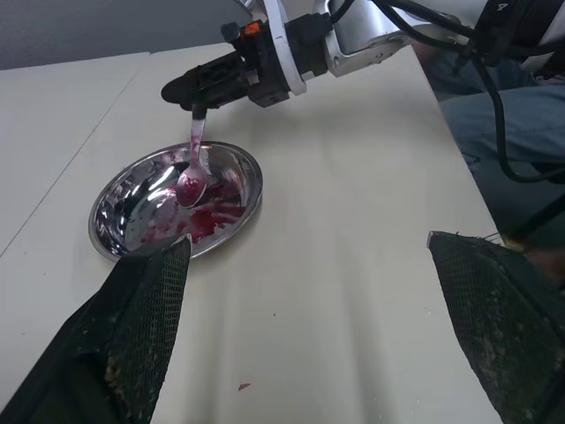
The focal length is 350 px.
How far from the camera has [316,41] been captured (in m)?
0.254

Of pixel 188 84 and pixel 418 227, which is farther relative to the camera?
pixel 188 84

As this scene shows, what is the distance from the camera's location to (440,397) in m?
0.171

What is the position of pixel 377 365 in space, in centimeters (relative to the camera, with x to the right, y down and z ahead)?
(5.2, 8.0, 18.6)

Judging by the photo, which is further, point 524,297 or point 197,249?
point 197,249

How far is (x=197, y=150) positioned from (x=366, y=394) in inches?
8.90

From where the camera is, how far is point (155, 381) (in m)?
0.074

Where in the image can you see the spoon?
[192,182]

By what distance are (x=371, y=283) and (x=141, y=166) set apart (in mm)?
213

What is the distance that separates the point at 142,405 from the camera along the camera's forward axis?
67 millimetres

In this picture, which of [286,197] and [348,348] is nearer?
[348,348]

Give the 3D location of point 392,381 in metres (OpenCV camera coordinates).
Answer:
(0.058, 0.086, 0.179)

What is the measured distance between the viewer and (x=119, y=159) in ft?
1.190

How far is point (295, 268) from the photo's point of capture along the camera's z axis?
0.235 metres

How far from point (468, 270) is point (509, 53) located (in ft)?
0.713

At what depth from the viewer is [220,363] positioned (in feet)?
0.653

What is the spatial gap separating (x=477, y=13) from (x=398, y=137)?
11.5 centimetres

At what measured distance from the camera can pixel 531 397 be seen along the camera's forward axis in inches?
2.44
